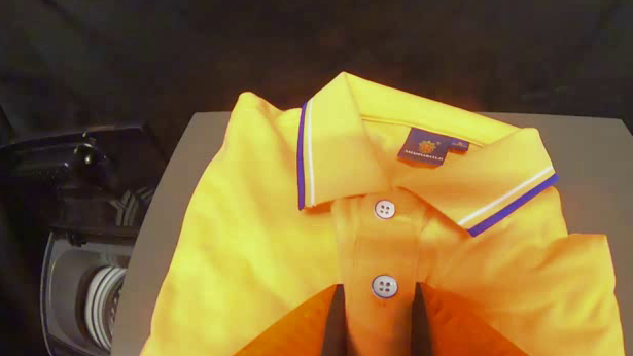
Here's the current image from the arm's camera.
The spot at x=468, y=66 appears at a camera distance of 57.2 centimetres.
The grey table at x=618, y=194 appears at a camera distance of 18.2 centimetres.
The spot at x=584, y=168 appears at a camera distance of 20.5 centimetres.
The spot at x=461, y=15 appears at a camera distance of 48.3 centimetres.
